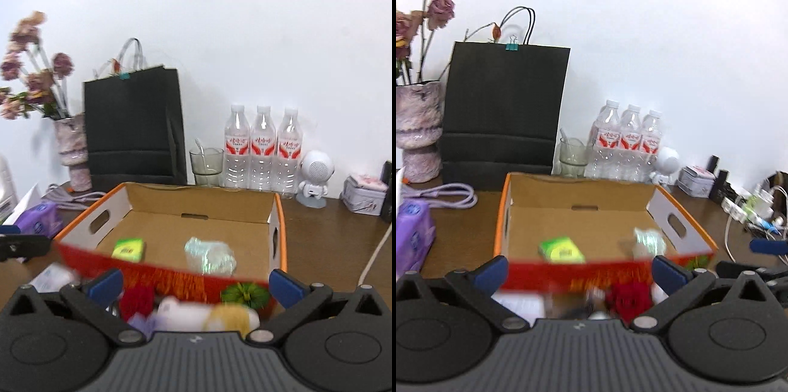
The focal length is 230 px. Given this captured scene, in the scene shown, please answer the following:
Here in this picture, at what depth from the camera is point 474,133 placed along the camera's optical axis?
0.41 meters

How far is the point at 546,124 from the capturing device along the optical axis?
1.467 ft

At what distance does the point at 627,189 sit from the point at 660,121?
11.03 inches

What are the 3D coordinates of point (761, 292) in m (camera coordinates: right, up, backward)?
(0.070, -0.038, -0.066)

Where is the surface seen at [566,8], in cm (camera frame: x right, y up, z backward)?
(-5.6, 46.3, -41.2)

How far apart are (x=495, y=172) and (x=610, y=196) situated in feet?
0.84

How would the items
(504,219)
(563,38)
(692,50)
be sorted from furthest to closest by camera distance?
(692,50)
(563,38)
(504,219)

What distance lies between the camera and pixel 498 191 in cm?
47.9

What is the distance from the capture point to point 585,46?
47.7cm

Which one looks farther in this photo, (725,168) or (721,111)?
(725,168)

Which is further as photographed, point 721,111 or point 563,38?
point 721,111

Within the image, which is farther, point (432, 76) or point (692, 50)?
point (692, 50)

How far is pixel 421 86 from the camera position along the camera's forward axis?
32.5 cm

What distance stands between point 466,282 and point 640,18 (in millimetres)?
664

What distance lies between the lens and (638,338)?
5.2 centimetres

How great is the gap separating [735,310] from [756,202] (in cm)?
74.5

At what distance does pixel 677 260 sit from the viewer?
0.959 ft

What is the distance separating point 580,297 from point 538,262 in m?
0.09

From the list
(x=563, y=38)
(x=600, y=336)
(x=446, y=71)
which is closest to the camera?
(x=600, y=336)

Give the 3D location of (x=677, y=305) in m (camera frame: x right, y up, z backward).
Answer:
(0.030, -0.038, -0.068)

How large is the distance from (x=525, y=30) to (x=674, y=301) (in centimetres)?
59.0

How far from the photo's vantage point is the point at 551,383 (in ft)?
0.12

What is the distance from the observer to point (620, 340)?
0.169ft
